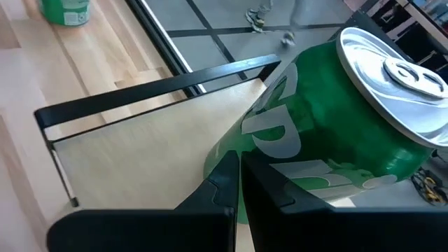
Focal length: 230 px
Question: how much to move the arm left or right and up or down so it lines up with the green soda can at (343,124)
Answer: right by 3.2cm; up by 2.7cm

